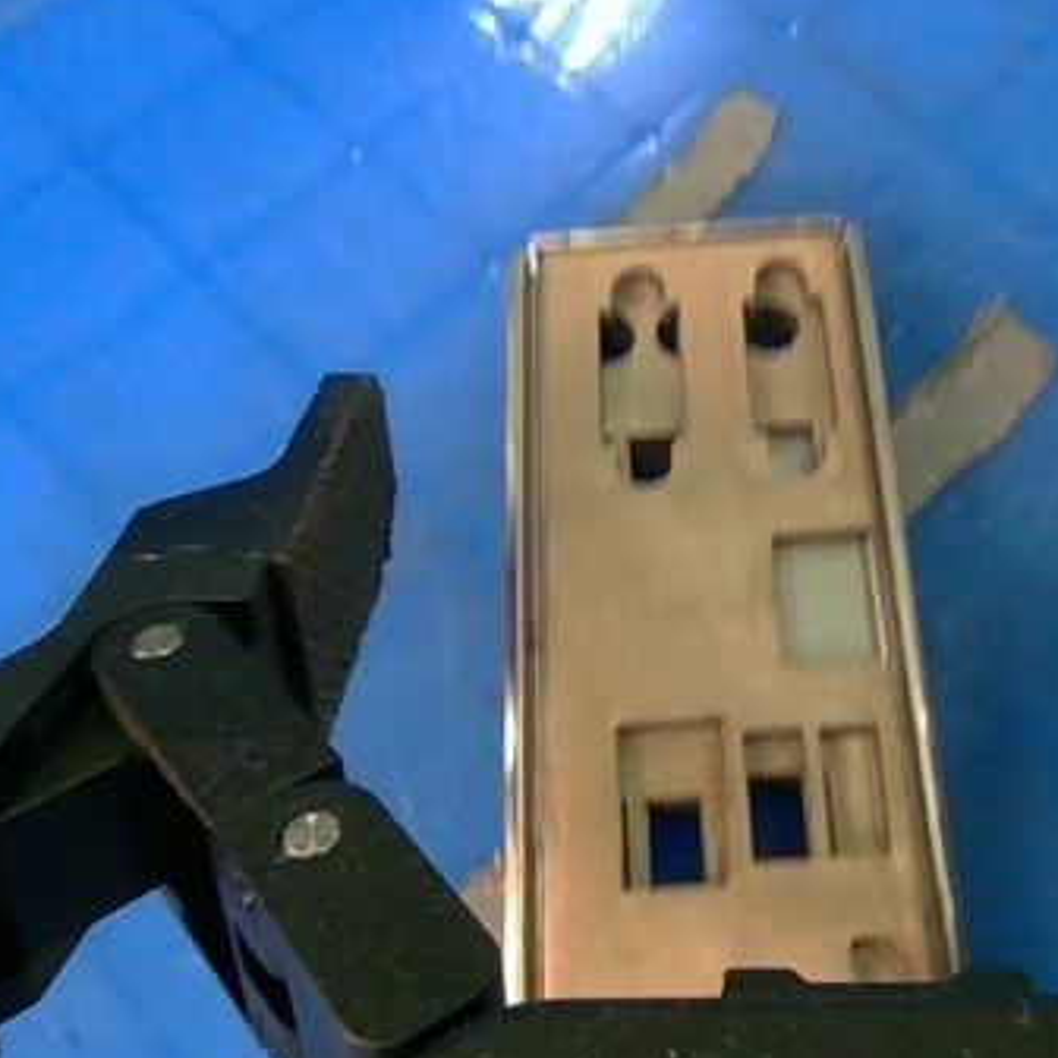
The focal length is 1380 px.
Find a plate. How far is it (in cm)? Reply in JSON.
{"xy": [719, 634], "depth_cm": 16.2}
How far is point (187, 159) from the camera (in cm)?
22.8
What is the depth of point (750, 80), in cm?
23.0
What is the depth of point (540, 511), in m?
0.171
